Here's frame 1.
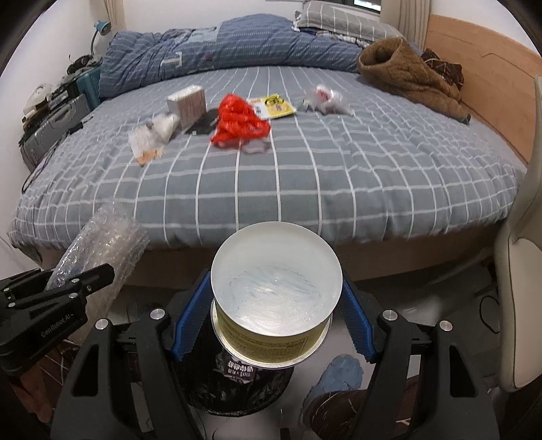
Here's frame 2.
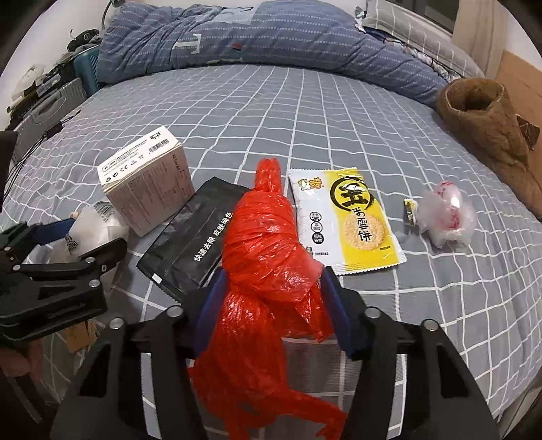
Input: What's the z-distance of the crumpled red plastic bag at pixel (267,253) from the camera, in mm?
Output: Around 108 millimeters
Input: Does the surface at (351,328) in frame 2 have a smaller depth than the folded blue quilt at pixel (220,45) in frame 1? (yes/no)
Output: Yes
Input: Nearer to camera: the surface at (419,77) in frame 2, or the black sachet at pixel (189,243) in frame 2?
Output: The black sachet at pixel (189,243) in frame 2
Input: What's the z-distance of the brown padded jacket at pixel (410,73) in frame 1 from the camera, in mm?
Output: Around 486 millimeters
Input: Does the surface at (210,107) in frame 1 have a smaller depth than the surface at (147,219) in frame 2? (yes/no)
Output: No
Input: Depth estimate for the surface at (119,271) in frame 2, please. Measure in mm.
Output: Around 141 millimeters
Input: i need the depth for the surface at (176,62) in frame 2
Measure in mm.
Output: Around 575 millimeters
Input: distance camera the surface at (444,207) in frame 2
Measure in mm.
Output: Around 146 millimeters
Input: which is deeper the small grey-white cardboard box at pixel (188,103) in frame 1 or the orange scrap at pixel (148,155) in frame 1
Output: The small grey-white cardboard box
